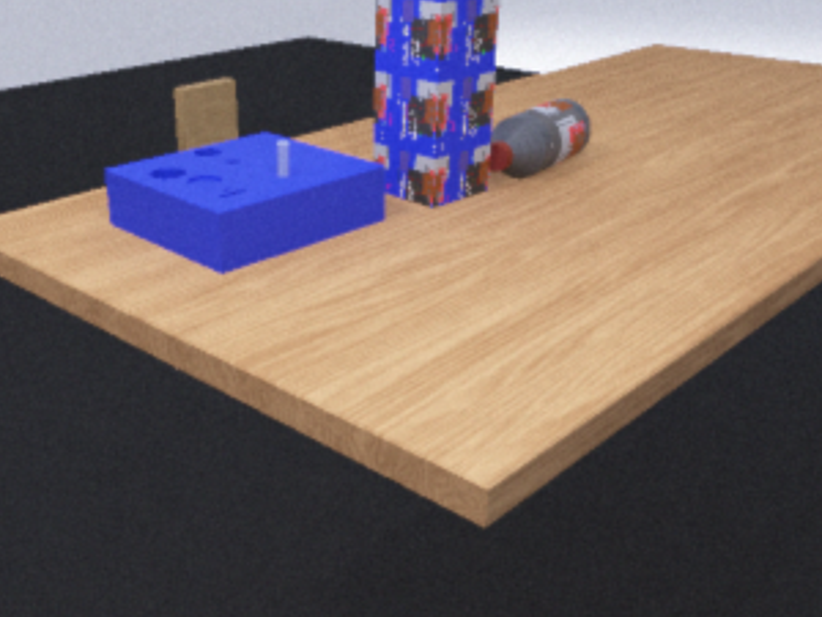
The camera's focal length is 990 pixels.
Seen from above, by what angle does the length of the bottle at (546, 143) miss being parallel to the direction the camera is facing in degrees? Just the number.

34

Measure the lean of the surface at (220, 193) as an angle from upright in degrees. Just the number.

88

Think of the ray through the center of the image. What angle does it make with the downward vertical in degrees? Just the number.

66

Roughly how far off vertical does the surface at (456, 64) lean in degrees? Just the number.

0

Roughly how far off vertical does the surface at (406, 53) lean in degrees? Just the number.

0

